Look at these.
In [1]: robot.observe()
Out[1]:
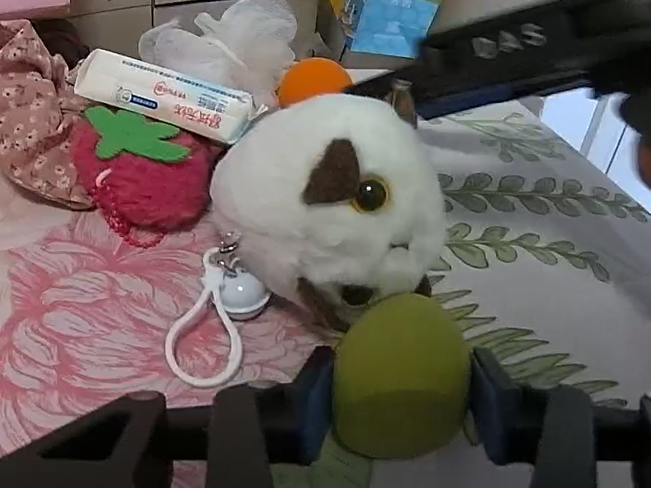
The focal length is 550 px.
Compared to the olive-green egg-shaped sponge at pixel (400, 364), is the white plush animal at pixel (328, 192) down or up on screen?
up

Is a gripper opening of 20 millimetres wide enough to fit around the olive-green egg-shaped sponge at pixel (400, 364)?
No

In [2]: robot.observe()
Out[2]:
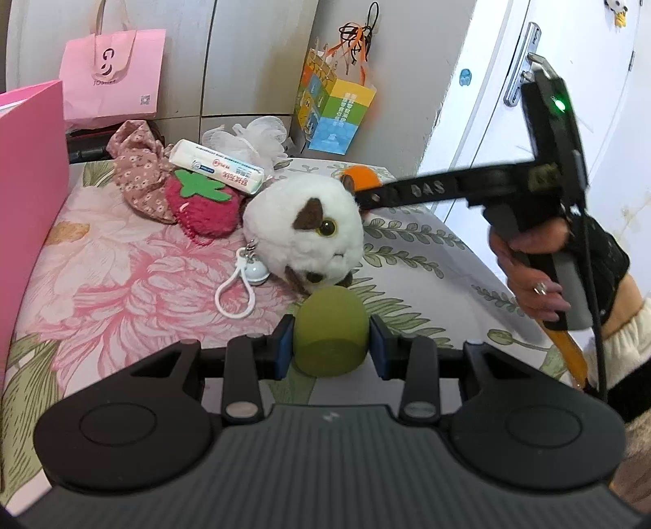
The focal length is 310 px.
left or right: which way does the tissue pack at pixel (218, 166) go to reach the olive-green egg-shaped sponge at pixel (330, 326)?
right

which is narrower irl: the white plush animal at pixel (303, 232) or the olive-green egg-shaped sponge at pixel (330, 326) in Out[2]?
olive-green egg-shaped sponge

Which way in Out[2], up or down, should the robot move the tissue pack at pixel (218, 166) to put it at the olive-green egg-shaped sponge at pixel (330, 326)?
down

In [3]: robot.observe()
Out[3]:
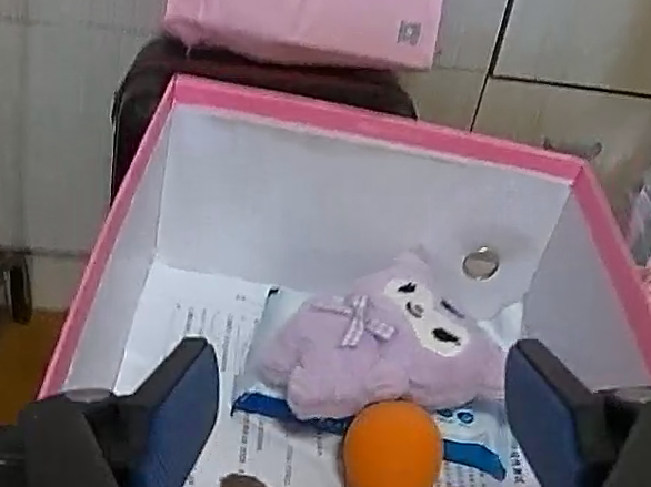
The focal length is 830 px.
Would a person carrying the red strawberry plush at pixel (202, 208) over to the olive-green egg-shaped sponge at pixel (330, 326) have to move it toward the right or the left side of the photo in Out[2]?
right

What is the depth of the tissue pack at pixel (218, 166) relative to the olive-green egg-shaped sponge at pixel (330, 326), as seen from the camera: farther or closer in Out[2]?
farther

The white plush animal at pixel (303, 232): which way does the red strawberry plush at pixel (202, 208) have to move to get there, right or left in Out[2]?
right

